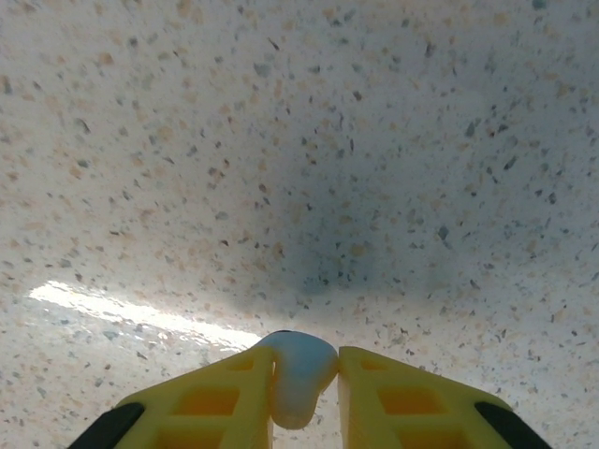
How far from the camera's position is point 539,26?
0.329ft

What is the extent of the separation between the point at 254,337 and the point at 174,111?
73 mm

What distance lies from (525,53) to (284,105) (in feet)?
0.227

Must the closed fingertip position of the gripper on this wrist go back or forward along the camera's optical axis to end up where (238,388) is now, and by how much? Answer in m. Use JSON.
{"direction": "back", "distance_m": 0.023}

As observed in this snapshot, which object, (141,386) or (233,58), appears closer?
(233,58)

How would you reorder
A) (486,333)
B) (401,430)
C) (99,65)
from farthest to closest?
(486,333), (99,65), (401,430)

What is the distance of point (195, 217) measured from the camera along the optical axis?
0.360 feet

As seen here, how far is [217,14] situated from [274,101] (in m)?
0.027

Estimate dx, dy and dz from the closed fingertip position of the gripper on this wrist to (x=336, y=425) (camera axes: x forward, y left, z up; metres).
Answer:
(0.035, -0.011, -0.034)

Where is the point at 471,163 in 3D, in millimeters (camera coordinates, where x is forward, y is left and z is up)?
(108, -51, 19)

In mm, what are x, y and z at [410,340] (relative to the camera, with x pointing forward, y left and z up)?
(121, -36, -37)

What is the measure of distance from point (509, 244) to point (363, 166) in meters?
0.053

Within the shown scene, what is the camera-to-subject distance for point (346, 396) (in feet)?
0.253

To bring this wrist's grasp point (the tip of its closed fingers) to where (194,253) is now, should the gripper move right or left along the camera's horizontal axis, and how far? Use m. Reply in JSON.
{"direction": "left", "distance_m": 0.034}

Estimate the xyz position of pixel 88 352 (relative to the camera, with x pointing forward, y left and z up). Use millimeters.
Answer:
(119, 70, -41)

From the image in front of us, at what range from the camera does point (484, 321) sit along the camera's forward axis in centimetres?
12.0

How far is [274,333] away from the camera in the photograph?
101 mm

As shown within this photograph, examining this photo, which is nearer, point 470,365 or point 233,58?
point 233,58

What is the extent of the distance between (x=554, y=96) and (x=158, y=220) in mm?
121

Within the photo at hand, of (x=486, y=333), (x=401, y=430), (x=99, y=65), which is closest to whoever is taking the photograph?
(x=401, y=430)

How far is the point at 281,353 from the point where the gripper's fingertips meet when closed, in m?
0.007

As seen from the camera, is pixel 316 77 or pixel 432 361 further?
pixel 432 361

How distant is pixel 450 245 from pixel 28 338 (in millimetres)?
138

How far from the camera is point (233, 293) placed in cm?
11.5

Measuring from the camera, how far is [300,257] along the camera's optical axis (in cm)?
11.4

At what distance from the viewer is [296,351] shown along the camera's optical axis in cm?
9.3

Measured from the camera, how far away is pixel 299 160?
0.350 ft
